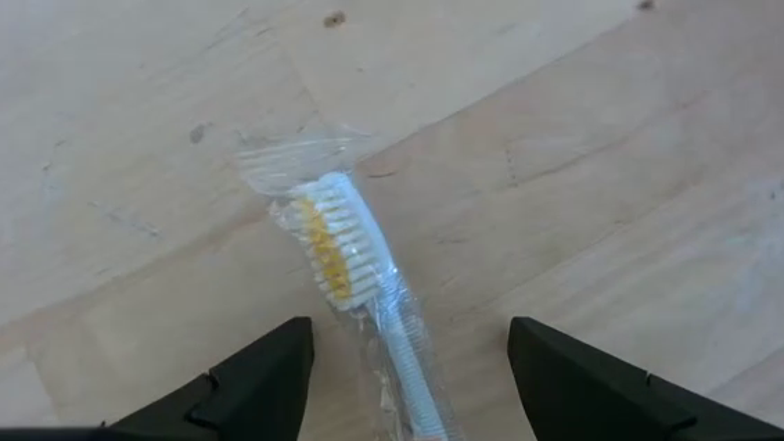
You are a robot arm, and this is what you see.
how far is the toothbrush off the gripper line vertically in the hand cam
up 1.0 inches
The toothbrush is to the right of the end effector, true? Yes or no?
no
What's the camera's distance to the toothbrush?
4.2 inches
